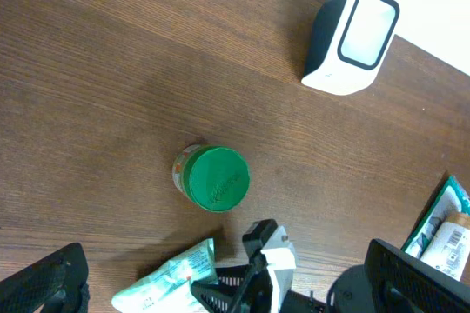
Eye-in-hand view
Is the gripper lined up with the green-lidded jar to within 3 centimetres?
no
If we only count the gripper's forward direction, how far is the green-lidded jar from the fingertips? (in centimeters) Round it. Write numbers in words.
seventeen centimetres
